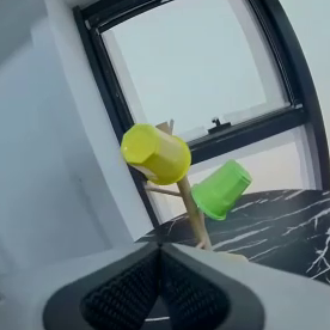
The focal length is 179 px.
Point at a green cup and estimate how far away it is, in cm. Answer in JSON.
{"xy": [221, 189], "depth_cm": 25.1}
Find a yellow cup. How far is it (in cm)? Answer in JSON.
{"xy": [157, 153], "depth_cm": 18.6}
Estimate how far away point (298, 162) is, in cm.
84.1
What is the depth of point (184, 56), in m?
0.833
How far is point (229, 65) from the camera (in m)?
0.822
